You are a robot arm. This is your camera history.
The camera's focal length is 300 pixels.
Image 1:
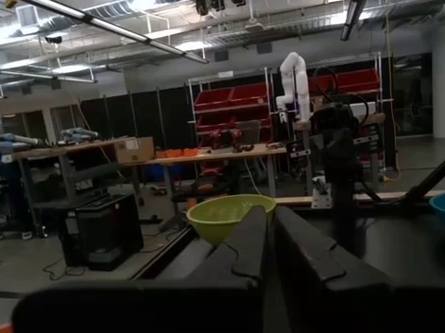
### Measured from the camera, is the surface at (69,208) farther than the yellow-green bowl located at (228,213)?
Yep.

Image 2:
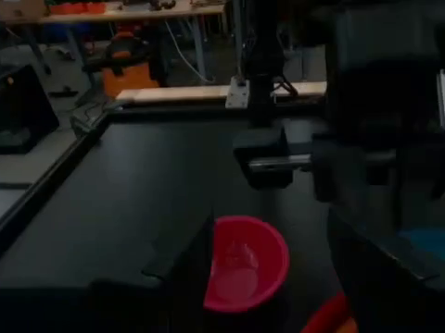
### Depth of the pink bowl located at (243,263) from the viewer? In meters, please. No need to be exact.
Looks like 0.4 metres.

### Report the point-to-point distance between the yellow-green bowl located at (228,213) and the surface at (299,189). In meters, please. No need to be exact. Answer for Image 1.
Best guess: 3.0 metres.

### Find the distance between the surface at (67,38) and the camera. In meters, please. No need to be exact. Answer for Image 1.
About 4.9 metres.

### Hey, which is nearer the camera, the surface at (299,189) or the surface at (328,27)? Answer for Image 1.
The closer one is the surface at (299,189).

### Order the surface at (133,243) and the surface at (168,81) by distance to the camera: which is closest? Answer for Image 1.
The nearer one is the surface at (133,243).

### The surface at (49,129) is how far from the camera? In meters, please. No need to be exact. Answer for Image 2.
Estimated at 2.6 metres.

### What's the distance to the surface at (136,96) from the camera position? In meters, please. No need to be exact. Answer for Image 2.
Approximately 0.8 metres.

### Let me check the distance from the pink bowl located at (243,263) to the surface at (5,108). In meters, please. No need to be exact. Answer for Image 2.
Approximately 2.5 metres.

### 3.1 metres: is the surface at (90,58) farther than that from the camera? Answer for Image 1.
Yep.

